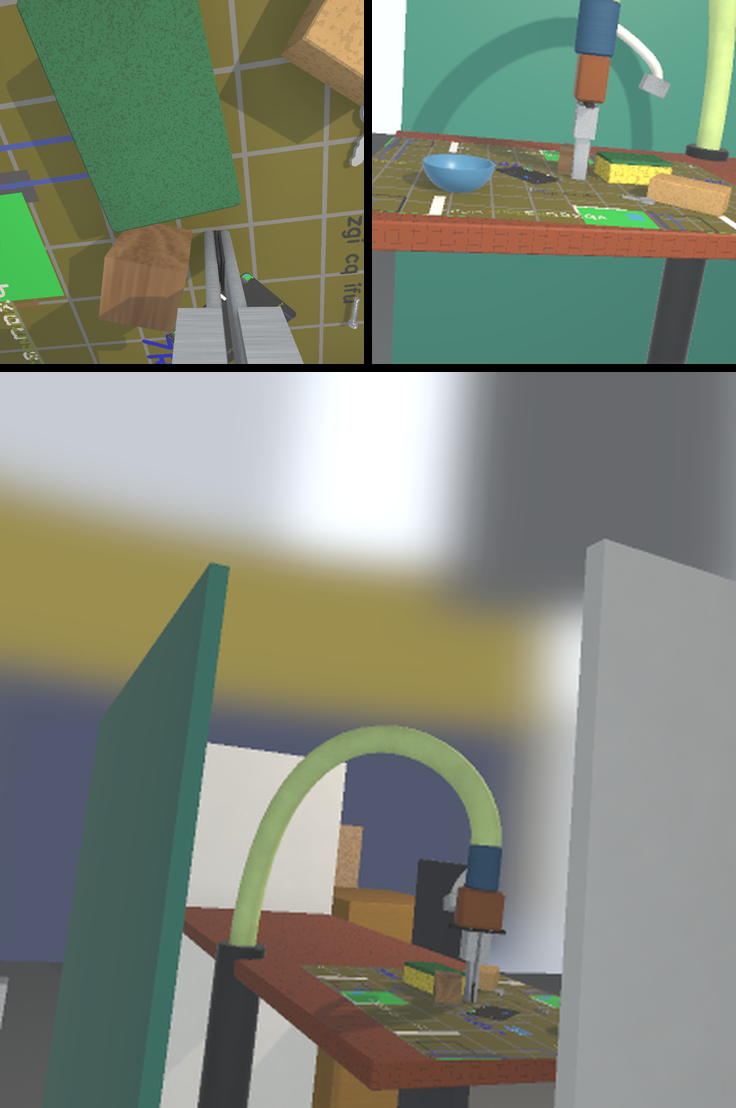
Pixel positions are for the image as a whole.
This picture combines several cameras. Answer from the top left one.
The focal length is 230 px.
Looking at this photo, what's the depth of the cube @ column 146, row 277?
11.1 cm
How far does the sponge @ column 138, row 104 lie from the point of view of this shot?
9.1 cm
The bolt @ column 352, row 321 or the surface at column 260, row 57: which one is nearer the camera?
the surface at column 260, row 57
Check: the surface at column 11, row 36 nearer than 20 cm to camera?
yes
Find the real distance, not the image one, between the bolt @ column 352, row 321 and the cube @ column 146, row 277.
15.4 cm
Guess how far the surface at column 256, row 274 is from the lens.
15.1 cm
